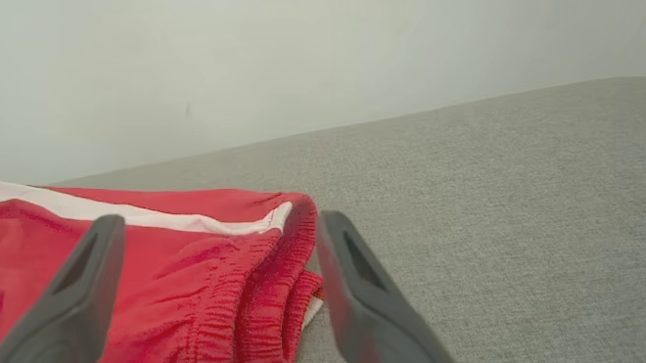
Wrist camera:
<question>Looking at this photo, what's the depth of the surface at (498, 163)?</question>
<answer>approx. 35.8cm</answer>
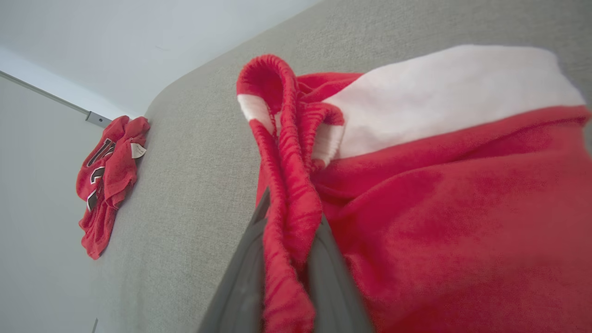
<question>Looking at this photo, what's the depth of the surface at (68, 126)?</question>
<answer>approx. 85.5cm</answer>
